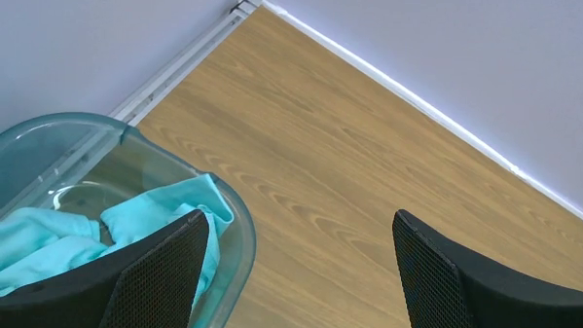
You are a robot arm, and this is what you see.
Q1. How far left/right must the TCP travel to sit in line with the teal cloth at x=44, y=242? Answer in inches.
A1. left: 9.5

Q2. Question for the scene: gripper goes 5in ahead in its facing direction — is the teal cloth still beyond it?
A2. no

